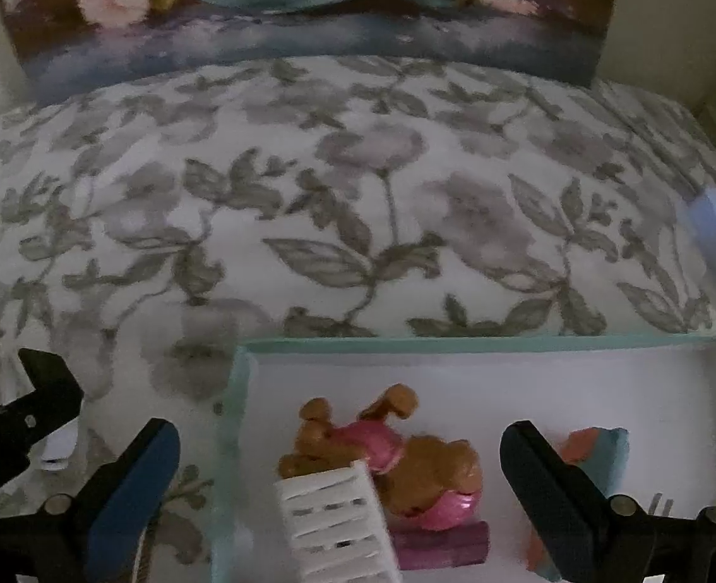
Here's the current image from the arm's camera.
Of the two, the point at 285,257 and the point at 201,98, which one is farther back?
The point at 201,98
Which sits closer to the camera, the point at 395,529 or the point at 537,165, in this frame?
The point at 395,529
Which is more close to camera, the point at 616,90 or the point at 529,147?
The point at 529,147
How far back from the lens is the point at 202,134? Roughly is fine. Write numbers in words.
Twenty-five centimetres
Compute the norm of the vector from the point at 529,147 to the point at 201,98. Roughly is fine. Write numbers in words.
Twenty-five centimetres
